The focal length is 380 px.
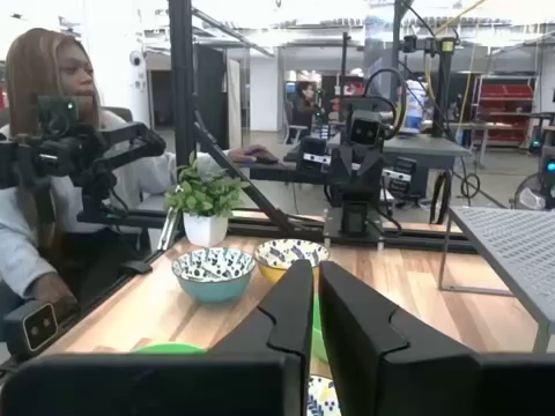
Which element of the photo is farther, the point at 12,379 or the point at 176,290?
the point at 176,290

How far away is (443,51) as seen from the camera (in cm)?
150.4

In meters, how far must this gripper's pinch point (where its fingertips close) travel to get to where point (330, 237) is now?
0.676

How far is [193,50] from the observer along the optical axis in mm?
801

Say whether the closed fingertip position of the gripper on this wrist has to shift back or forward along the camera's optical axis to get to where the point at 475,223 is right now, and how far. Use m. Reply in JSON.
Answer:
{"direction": "forward", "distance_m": 0.382}

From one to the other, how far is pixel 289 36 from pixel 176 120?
11.830 feet

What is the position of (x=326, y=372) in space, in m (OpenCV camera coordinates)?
(0.055, 0.183, 0.412)

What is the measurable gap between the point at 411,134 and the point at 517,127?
132.44 inches

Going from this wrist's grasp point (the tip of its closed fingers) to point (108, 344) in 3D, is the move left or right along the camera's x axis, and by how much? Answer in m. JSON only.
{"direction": "left", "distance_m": 0.218}

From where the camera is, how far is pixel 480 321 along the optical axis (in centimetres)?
51.4

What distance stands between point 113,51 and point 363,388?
14.293ft

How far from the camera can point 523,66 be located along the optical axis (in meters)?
3.969

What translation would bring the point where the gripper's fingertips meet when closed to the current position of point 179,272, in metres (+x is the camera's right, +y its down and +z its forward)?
(-0.153, 0.074, 0.435)

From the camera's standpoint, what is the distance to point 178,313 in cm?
52.2

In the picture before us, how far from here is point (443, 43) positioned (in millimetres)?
1478

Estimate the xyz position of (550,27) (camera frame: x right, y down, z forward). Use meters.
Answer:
(2.825, -1.870, 3.829)

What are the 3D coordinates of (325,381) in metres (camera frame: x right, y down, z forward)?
(0.050, 0.183, 0.390)

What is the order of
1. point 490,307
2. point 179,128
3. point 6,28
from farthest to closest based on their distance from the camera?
point 6,28 > point 179,128 > point 490,307

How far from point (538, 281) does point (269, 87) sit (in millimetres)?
3999

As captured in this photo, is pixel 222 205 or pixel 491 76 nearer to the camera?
pixel 222 205

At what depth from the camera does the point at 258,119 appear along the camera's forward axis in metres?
4.191

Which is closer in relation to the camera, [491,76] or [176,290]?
[176,290]

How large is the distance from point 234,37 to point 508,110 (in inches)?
122.01

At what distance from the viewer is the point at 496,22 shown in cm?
389.2

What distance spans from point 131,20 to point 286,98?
1766mm

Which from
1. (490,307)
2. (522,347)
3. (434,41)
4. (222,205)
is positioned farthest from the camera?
(434,41)

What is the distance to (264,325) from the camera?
0.067 metres
